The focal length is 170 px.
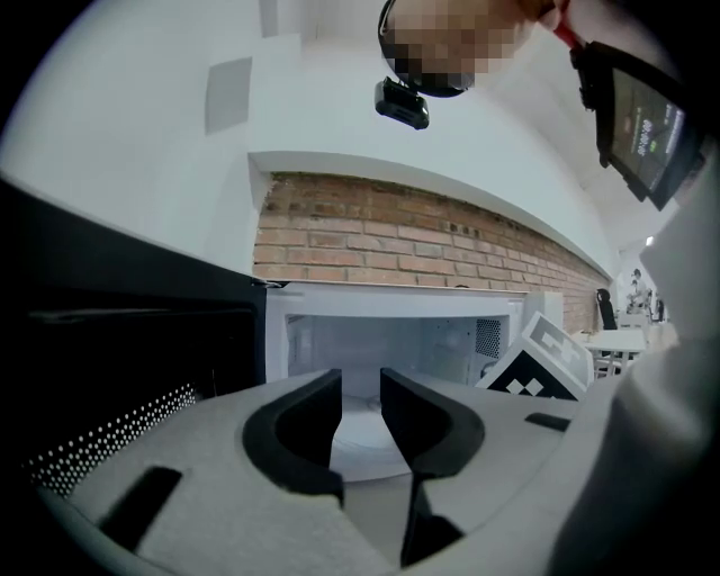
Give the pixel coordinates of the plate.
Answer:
(358,449)

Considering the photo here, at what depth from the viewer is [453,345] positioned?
0.965 feet

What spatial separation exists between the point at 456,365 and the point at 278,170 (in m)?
0.725

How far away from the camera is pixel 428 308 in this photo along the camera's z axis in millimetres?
165

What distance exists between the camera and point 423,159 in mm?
466

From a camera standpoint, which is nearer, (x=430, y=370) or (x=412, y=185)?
(x=430, y=370)

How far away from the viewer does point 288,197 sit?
20.61 inches

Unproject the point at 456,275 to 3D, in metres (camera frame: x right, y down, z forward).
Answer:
(0.371, -0.045, 0.604)

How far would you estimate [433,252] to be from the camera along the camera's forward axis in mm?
596

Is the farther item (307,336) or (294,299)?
(307,336)

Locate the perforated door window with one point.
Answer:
(113, 415)

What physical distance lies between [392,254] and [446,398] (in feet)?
1.739

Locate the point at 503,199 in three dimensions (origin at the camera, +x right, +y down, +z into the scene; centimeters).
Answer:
(59.2, -36.0, 53.1)

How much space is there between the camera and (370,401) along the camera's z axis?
29.1cm

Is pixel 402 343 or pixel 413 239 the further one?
pixel 413 239

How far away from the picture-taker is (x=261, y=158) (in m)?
0.398

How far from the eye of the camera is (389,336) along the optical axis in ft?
1.403

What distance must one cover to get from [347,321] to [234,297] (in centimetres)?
34.4

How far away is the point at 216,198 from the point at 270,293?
0.354 metres
